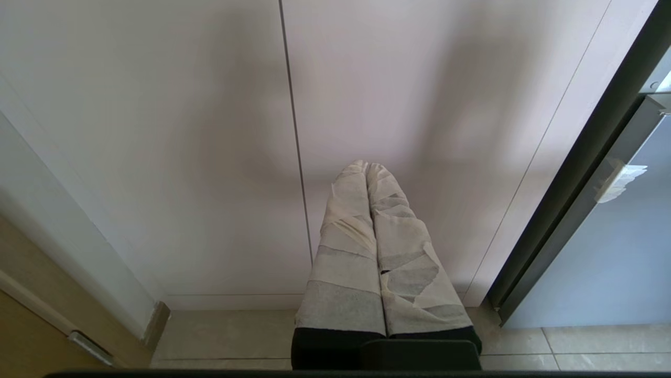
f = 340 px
closest between the spot at x=406, y=51 and the spot at x=408, y=164: spot at x=406, y=51
closest between the spot at x=47, y=145 and the spot at x=155, y=201: spot at x=47, y=145
closest between the cabinet doors at x=209, y=132 and the spot at x=289, y=296: cabinet doors at x=209, y=132
depth reading for the spot at x=80, y=20 (centimeters): 45.8
the spot at x=343, y=25 / the spot at x=47, y=145 distance (centimeters): 54.7
the spot at x=343, y=25 distance from viewpoint (centimeters): 47.6
